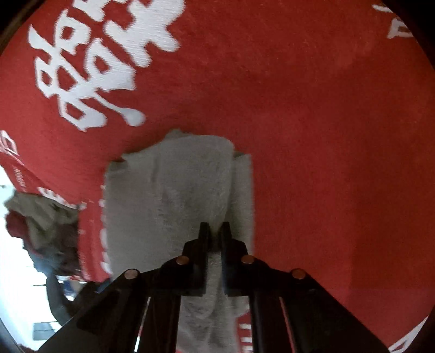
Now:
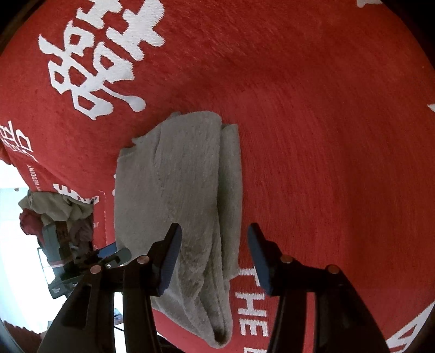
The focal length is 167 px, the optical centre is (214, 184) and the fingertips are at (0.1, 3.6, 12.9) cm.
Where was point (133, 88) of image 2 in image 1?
[132, 100]
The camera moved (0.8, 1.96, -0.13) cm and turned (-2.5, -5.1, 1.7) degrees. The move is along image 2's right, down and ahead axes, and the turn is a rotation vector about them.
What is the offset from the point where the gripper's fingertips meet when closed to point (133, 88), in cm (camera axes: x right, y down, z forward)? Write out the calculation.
Match in image 1: (132, 100)
Lens distortion: too large to triangulate
Depth by eye ≈ 14.4 cm
Right of the camera ≈ -8.8 cm
Down from the camera ≈ -10.4 cm
From the fingertips = (right, down, depth) - fingertips = (-8.8, -10.4, 14.4) - (0.1, 3.6, 12.9) = (-8.9, -14.0, 1.5) cm
Between the fingers? no
